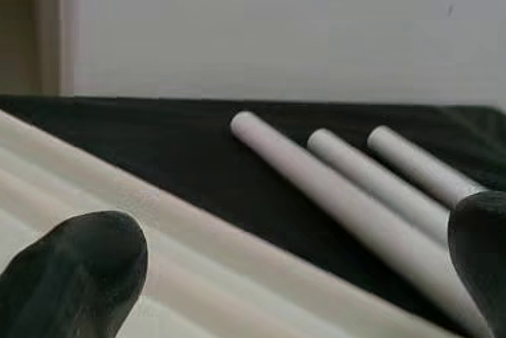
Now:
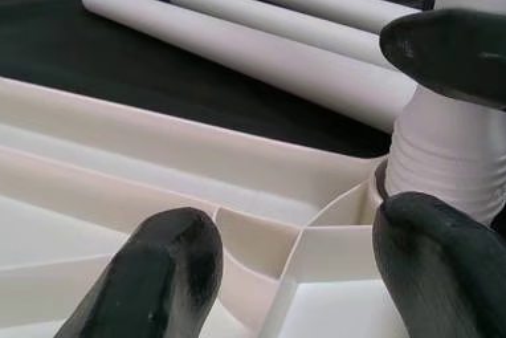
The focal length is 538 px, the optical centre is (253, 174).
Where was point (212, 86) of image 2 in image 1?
[333, 252]
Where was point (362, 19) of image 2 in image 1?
hidden
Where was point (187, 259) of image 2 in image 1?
on the gripper
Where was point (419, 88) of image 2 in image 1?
out of view
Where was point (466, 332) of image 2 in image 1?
on the gripper
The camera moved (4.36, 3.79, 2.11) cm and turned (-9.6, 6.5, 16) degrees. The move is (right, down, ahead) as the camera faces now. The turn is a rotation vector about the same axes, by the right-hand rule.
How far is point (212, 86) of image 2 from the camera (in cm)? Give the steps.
Match in image 1: (333, 252)
Lens distortion: small
Without the rotation = (333, 252) rotated by (9.6, -6.5, -16) degrees = (277, 146)
Parallax in x = 277 − 212 = 65 px
Pixels from centre = 277 − 253 = 24 px
Depth = (focal length × move right − pixels from centre × move ahead) / parallax = (538 × 4.36 − 24 × 2.11) / 65 = (2345.68 − 50.64) / 65 = 2295.04 / 65 = 35.3 cm
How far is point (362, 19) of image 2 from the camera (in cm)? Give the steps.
Match in image 1: hidden, so can't triangulate
Estimated depth ≈ 38.9 cm
